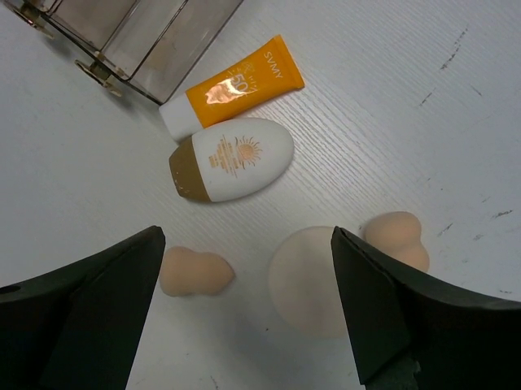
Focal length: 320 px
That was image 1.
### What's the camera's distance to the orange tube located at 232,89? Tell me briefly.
Close to 25.2 cm.

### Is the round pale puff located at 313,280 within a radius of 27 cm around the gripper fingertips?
yes

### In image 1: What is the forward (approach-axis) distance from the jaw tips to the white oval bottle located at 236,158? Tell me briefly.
9.7 cm ahead.

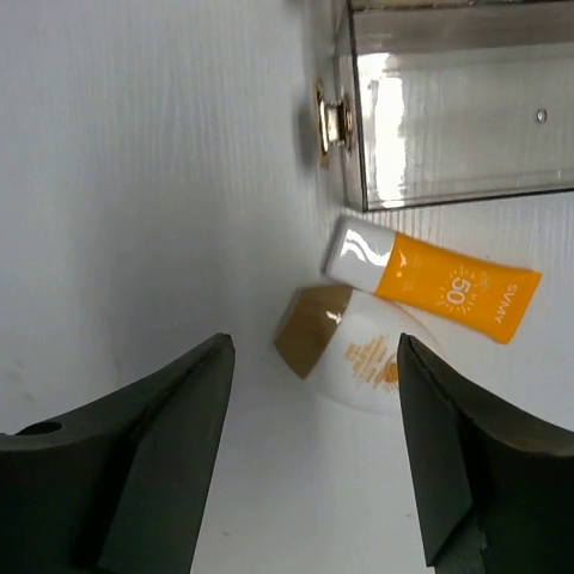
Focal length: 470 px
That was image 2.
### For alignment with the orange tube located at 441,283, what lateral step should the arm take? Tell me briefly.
It comes to 6.3 cm right.

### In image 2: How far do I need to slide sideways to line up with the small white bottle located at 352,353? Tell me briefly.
Something like 1.5 cm right.

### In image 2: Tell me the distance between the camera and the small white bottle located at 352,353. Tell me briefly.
Looks like 24.3 cm.

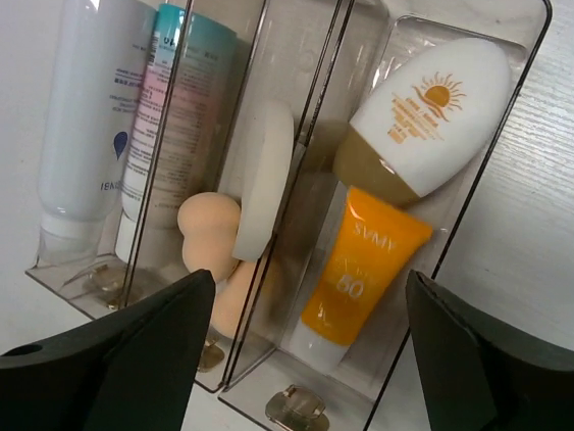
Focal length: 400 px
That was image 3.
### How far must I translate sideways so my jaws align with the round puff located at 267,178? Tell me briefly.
That's 2.0 cm left.

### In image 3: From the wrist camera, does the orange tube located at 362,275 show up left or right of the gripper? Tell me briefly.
Right.

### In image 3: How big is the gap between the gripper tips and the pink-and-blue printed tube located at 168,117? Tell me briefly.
About 14.1 cm from the pink-and-blue printed tube located at 168,117.

